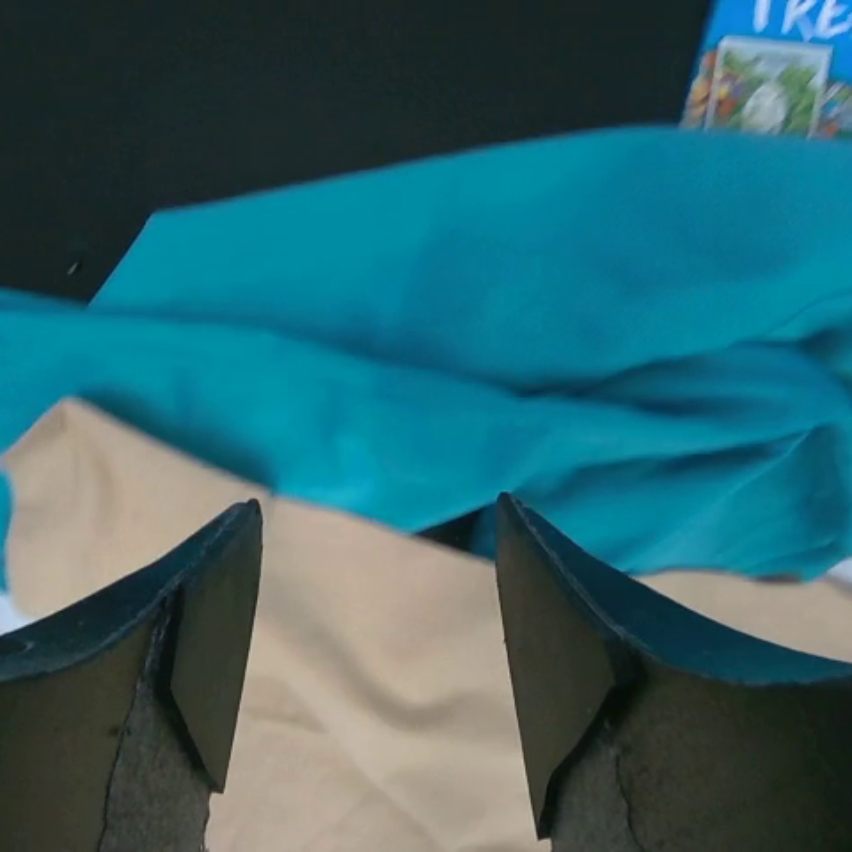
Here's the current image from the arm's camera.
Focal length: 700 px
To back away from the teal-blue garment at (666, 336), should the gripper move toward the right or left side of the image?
left
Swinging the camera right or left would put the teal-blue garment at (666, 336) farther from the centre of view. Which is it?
left
